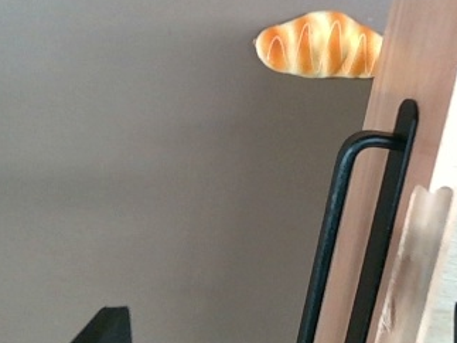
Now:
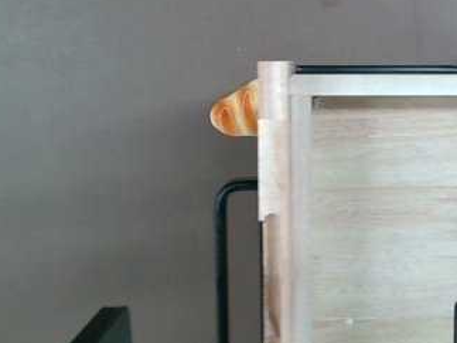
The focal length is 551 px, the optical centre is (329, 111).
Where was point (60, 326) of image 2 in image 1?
[24, 254]
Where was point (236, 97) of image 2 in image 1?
[293, 27]
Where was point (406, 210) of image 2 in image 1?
out of view
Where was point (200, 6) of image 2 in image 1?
out of view
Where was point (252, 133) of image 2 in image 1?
[300, 74]
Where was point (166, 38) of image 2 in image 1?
out of view
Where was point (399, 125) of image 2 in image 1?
out of view
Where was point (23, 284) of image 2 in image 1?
out of view
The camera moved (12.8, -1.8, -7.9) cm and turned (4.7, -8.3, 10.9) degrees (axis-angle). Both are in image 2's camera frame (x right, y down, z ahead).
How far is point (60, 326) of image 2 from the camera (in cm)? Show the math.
Same point in image 1: (24, 254)
Lens distortion: small
Corrected for the turn = (24, 254) rotated by (-4.7, 8.3, -10.9) degrees = (149, 339)
Parallax in x = 149 - 60 = 89 px
Pixels from centre = 149 - 329 = -180 px
Depth = (focal length * move right - pixels from centre * move ahead) / parallax = (551 * 12.8 - (-180) * (-7.9)) / 89 = (7052.8 - 1422) / 89 = 5630.8 / 89 = 63.3 cm
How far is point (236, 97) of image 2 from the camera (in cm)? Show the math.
Same point in image 1: (293, 27)
Lens distortion: small
Corrected for the turn = (293, 27) rotated by (-4.7, 8.3, -10.9) degrees = (362, 73)
Parallax in x = 362 - 236 = 126 px
Pixels from centre = 362 - 329 = 33 px
Depth = (focal length * move right - pixels from centre * move ahead) / parallax = (551 * 12.8 - 33 * (-7.9)) / 126 = (7052.8 - (-260.7)) / 126 = 7313.5 / 126 = 58.0 cm
